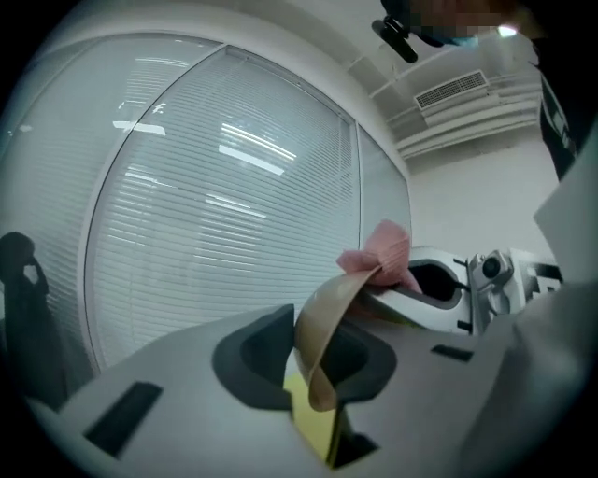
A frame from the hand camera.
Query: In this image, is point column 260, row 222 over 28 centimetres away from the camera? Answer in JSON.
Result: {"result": true}
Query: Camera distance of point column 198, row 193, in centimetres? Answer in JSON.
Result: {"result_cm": 35.3}
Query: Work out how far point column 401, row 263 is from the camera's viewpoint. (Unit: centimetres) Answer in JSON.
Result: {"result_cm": 7.7}
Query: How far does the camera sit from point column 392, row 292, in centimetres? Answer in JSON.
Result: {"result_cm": 9.2}
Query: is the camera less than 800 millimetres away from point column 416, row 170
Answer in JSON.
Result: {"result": false}
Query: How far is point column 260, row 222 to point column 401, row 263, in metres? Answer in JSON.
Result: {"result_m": 0.434}
